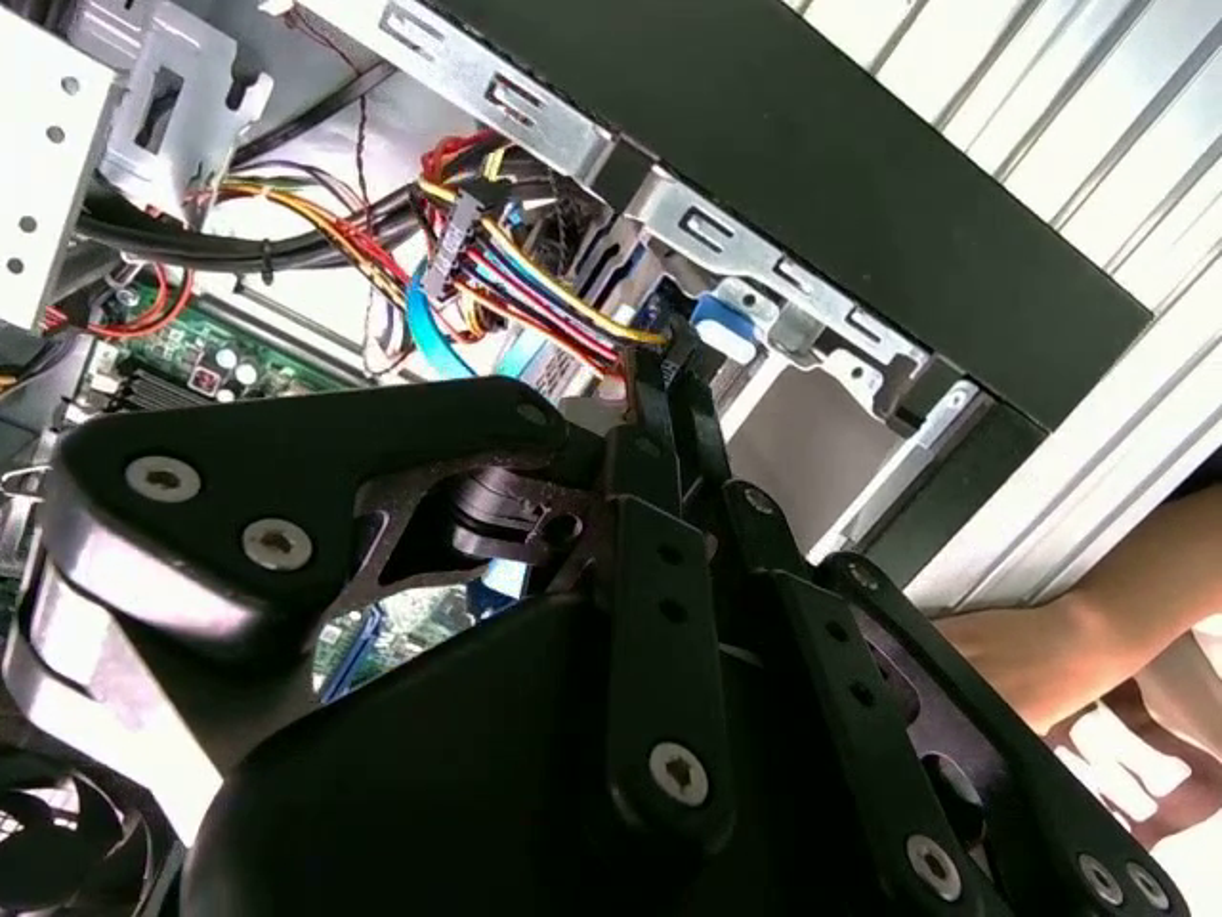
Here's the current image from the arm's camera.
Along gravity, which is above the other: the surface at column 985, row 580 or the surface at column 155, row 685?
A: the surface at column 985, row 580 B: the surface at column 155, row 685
B: the surface at column 155, row 685
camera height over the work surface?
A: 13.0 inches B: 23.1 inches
A: 13.0 inches
